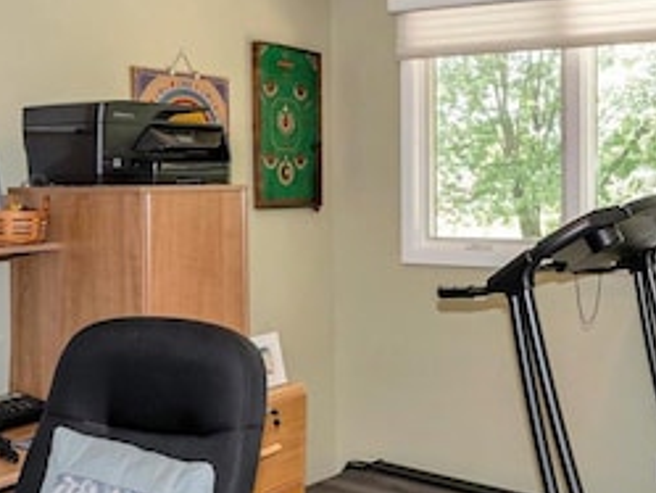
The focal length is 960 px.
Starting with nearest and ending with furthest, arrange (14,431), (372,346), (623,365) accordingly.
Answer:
(14,431) → (623,365) → (372,346)

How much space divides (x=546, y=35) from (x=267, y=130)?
1.18 meters

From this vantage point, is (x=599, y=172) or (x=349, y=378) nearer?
(x=599, y=172)

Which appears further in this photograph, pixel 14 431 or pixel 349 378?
pixel 349 378

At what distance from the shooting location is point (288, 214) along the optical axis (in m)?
4.07

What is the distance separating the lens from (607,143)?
11.8 ft

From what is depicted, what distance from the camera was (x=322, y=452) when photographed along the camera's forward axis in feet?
14.1

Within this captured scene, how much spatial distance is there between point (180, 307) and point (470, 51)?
5.44 ft

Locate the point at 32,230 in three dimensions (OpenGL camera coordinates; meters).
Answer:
(-0.82, 0.05, -2.93)

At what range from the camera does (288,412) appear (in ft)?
11.0

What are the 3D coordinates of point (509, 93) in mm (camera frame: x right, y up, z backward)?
(745, 626, -3846)

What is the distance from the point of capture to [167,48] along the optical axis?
11.7ft

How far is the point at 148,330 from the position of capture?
2130 millimetres

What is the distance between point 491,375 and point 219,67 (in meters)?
1.61

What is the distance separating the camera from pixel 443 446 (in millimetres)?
4042

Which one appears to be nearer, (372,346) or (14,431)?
(14,431)

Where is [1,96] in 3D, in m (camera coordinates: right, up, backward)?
(-0.96, 0.46, -3.09)

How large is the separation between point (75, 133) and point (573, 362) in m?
1.97

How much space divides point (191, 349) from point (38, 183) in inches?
49.9

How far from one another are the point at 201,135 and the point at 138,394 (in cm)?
114

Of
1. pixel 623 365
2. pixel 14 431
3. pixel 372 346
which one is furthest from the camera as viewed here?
pixel 372 346

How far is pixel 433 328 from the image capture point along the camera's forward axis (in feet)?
13.2

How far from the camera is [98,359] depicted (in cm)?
219
